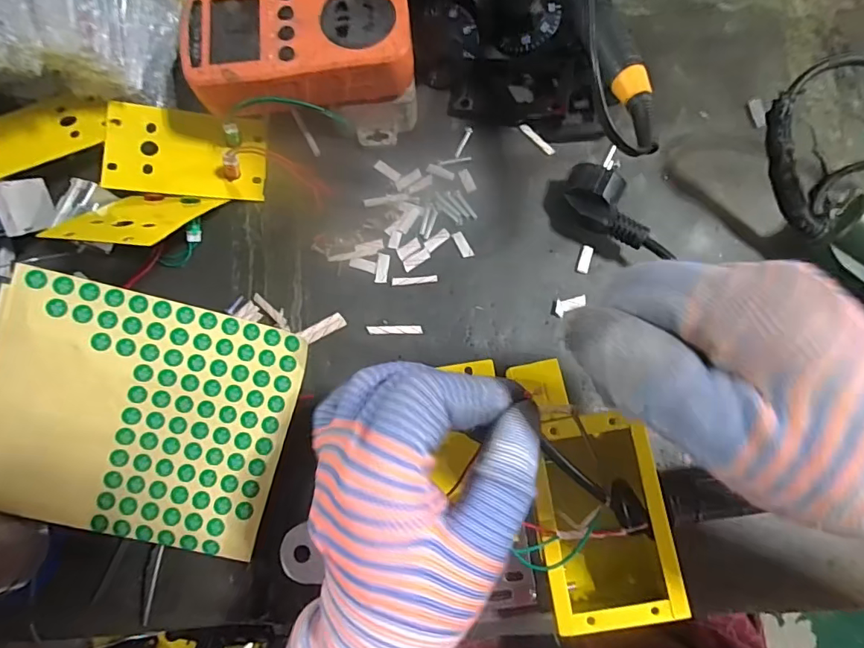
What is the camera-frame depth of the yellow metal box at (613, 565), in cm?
25.2
